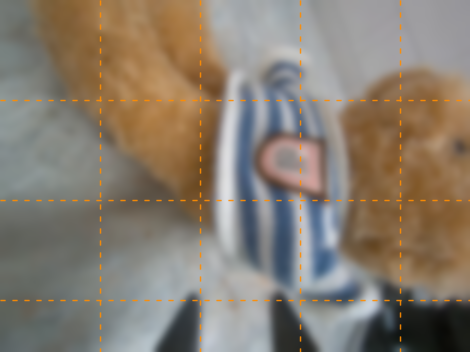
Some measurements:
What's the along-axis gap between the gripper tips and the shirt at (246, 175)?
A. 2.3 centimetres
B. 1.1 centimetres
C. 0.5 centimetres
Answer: A. 2.3 centimetres
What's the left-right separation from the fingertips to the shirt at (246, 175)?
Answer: right by 0.6 centimetres
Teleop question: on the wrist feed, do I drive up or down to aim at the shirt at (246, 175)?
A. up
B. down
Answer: A. up
